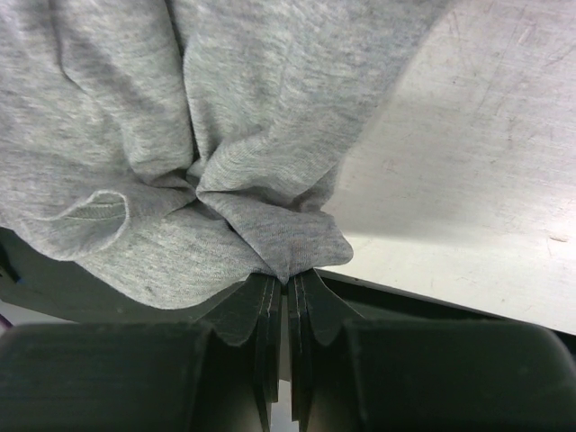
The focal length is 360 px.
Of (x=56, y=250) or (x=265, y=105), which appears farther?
(x=56, y=250)

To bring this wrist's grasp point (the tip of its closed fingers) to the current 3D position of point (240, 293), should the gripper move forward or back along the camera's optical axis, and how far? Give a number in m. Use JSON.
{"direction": "back", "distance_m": 0.050}

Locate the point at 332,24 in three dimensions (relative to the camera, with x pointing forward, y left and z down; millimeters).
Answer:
(99, -13, -54)

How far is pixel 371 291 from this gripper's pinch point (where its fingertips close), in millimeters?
64

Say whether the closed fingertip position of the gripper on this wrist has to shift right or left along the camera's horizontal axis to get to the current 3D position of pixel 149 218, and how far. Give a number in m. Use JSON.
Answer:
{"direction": "left", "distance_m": 0.052}

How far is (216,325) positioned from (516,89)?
10.5 centimetres

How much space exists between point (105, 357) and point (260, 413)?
0.046m

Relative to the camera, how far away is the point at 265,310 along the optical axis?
8.7 cm

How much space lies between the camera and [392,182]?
13.4 centimetres

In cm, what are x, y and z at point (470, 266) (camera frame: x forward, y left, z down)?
(15.6, -8.1, 2.3)

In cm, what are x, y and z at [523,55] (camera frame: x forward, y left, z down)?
(9.5, -6.5, -4.3)

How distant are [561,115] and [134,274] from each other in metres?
0.171

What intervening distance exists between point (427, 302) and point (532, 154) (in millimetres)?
94

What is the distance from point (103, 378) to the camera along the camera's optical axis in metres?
0.030

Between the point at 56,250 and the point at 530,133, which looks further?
the point at 56,250

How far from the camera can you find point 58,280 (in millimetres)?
266

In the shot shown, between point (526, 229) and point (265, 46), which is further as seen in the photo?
point (526, 229)

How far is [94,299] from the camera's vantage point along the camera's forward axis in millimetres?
273

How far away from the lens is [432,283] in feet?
0.554

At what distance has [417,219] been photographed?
0.144 metres

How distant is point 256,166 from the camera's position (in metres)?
0.126

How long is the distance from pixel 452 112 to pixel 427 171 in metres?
0.023

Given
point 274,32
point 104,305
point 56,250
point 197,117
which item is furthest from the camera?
point 104,305

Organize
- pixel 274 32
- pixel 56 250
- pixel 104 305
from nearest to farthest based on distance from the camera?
pixel 274 32 → pixel 56 250 → pixel 104 305

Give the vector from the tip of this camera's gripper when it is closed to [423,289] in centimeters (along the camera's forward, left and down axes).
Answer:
(2.5, -7.1, 1.8)

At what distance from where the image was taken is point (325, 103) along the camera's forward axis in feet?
0.375
